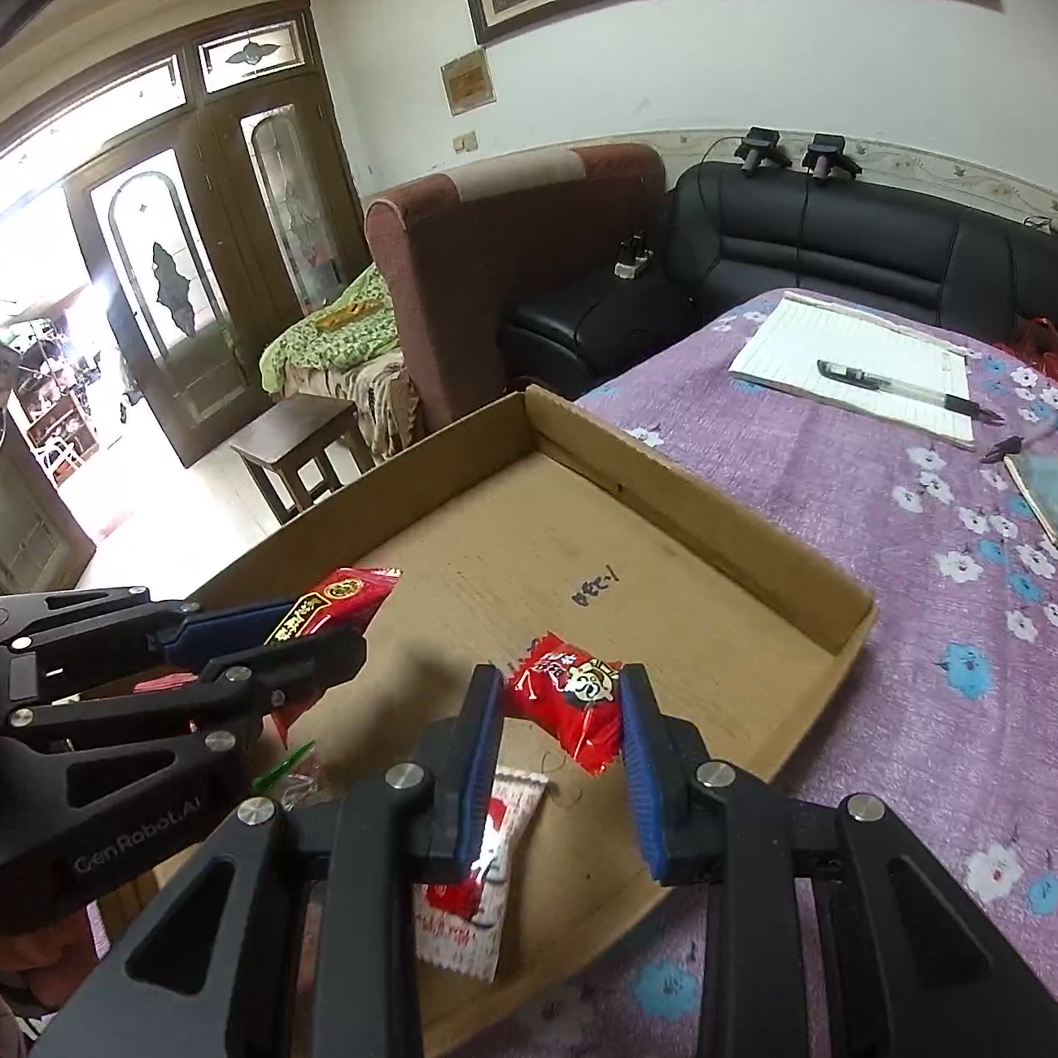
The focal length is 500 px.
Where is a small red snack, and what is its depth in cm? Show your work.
Position in the image: (561, 688)
Endpoints: (551, 733), (602, 661)
Span in pixels = √((602 − 551)² + (733 − 661)²) = 88 px
Actual span ≈ 2.1 cm
Depth = focal length × actual span ÷ span in pixels = 500 × 2.1 ÷ 88 = 11.9 cm
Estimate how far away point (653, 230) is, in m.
1.268
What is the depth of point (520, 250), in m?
1.100
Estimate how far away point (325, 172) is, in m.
2.107
